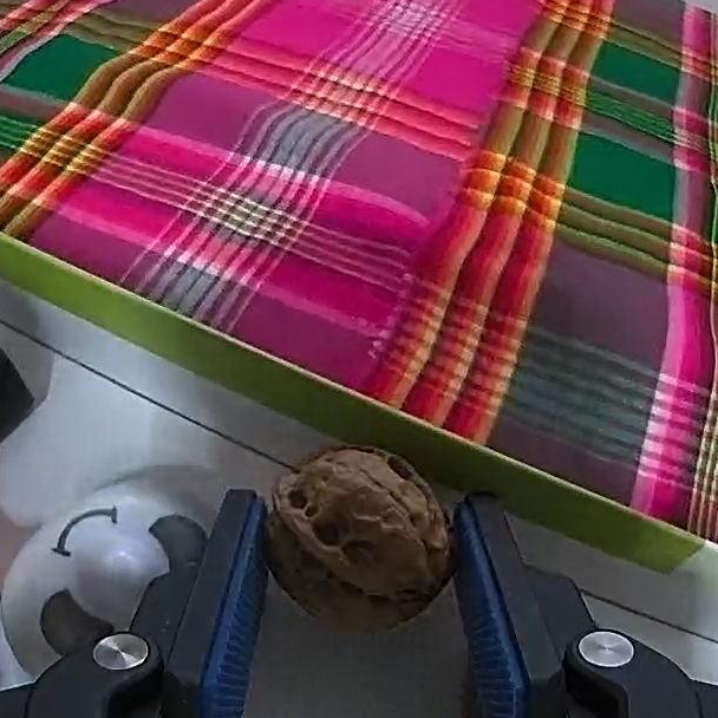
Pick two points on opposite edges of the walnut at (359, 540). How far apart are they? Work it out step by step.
Actual size ≈ 2.9 cm
Edge pixels: (359, 448), (359, 632)
Apparent size = 632 - 448 = 184 px
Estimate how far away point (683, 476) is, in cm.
15.6
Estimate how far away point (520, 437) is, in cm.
15.9
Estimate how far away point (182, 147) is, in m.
0.207
